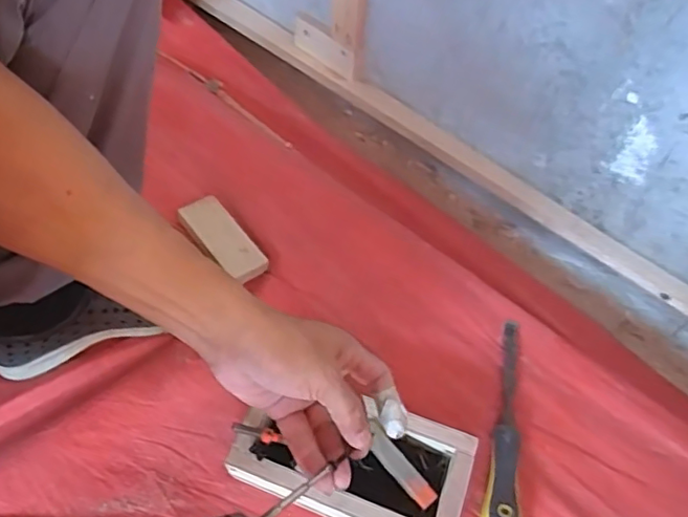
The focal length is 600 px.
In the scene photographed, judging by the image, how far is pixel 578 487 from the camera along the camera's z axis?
596 mm

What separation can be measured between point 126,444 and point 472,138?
56.7 cm

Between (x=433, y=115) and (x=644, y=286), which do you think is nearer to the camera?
(x=644, y=286)

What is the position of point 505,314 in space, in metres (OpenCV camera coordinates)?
(0.180, 0.063, 0.703)

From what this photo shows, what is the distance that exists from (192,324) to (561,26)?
0.480m

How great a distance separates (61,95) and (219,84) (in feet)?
1.756

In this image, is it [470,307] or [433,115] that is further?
[433,115]

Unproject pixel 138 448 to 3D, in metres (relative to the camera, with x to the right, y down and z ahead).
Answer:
(-0.209, 0.192, 0.591)

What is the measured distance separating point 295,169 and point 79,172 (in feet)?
1.484

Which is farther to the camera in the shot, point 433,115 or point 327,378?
point 433,115

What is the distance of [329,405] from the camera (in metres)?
0.433

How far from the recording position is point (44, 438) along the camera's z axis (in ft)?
1.912

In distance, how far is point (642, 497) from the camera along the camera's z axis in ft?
1.936

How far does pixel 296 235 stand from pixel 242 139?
7.24 inches

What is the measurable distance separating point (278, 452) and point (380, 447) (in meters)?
0.095

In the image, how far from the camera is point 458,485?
1.795ft

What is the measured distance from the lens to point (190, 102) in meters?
0.866

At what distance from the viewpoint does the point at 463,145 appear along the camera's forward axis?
32.59 inches

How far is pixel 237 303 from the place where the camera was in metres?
0.422

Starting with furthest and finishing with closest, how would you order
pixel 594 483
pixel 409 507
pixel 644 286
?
pixel 644 286, pixel 594 483, pixel 409 507

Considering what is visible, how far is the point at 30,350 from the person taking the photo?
607 millimetres

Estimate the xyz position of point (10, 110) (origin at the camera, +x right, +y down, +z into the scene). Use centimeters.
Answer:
(-20.7, -9.2, 35.9)

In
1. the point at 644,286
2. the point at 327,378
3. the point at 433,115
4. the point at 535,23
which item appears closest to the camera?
the point at 327,378
